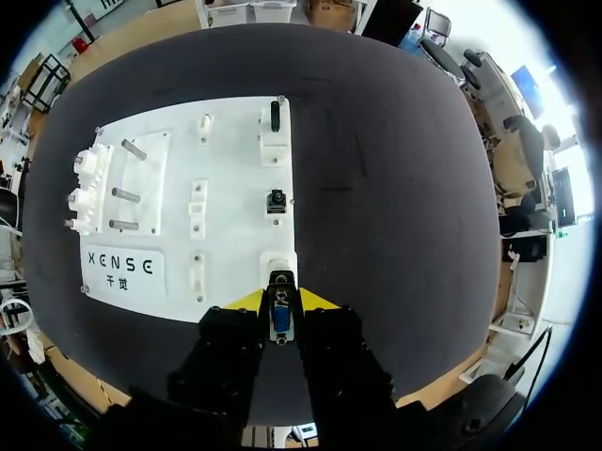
How far does the camera sit from the white board at (236, 188)?
=> around 19.0 centimeters
How far does the camera sit from the spot at pixel (293, 48)?
=> around 22.7 centimeters
How far does the camera sit from the spot at pixel (306, 317)?
=> around 8.0 centimeters
How far does the camera sit from the multi-pin plug at (280, 324)?
=> around 9.8 centimeters
How far does the camera sit from the spot at pixel (331, 124)?
=> around 21.7 centimeters
How far does the camera sit from the spot at pixel (400, 195)?
=> around 21.8 centimeters
How far into the scene is the spot at pixel (137, 223), counting from the camera?
=> around 16.8 centimeters
What's the spatial distance between the white board at (236, 188) and the spot at pixel (400, 195)?
=> around 19.0 centimeters
